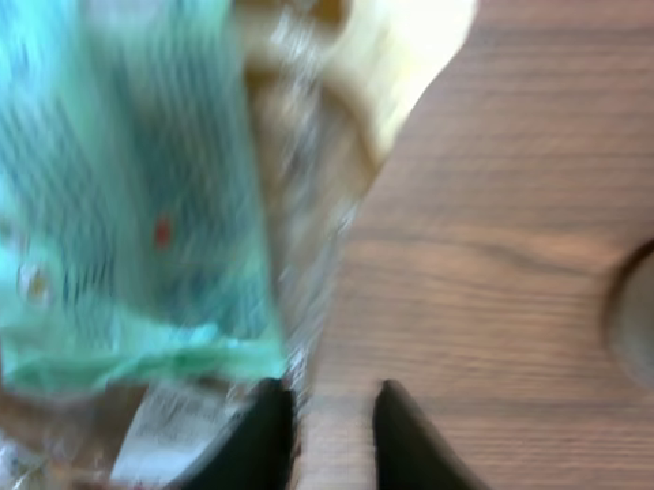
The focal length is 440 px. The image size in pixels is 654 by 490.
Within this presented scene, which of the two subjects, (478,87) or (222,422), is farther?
(478,87)

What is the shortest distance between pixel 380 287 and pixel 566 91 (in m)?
0.096

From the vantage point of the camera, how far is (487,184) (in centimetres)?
16.1

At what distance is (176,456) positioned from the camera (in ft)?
0.418

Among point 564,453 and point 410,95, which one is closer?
point 410,95

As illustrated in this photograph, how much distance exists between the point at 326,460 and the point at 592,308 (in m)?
0.126

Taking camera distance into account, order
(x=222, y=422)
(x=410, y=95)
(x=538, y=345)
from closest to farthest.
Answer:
(x=222, y=422)
(x=410, y=95)
(x=538, y=345)

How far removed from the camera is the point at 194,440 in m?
0.127

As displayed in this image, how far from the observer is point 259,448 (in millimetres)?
75

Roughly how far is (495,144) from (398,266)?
5.5cm

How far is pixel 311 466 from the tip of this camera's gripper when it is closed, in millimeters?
101

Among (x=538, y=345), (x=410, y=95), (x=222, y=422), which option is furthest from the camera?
(x=538, y=345)

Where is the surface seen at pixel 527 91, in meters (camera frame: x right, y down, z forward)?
(0.071, -0.054, 0.155)

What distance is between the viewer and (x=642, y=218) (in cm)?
17.4

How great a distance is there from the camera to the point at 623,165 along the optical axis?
0.167m

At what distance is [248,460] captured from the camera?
6.9 centimetres

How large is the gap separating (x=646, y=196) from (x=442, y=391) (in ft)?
0.364

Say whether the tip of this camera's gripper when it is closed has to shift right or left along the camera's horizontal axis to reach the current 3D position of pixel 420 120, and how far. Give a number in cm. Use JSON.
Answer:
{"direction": "right", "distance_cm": 3.4}

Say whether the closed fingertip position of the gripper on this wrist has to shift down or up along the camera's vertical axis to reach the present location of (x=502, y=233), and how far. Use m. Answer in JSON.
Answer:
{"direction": "up", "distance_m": 0.038}

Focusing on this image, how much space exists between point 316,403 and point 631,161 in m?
0.152

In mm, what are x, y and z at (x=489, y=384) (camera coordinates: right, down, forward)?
(67, 58, 183)

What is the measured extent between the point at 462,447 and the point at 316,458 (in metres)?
0.063

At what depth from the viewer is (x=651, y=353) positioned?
16.3 cm

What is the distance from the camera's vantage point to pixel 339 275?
0.161 m

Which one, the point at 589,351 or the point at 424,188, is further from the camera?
the point at 589,351

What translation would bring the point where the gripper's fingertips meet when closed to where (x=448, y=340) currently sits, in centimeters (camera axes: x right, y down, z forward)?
(5.0, 0.4, 8.0)

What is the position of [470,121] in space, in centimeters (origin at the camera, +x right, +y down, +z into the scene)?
(5.0, -4.3, 15.5)
